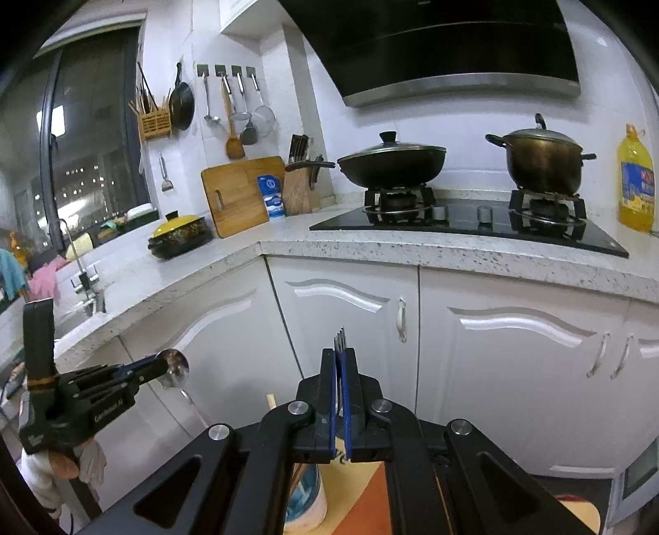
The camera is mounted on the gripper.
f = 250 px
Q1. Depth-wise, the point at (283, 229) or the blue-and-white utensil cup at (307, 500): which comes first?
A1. The blue-and-white utensil cup at (307, 500)

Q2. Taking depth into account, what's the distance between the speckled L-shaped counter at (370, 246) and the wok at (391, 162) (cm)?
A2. 25.9 centimetres

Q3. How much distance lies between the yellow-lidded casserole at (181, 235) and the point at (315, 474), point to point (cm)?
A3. 86.2 centimetres

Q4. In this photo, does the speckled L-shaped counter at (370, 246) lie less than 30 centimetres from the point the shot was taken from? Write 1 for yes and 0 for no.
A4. 0

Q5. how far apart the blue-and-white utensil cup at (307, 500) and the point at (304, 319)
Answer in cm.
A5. 58.3 centimetres

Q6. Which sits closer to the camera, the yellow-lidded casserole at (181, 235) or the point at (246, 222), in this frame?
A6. The yellow-lidded casserole at (181, 235)

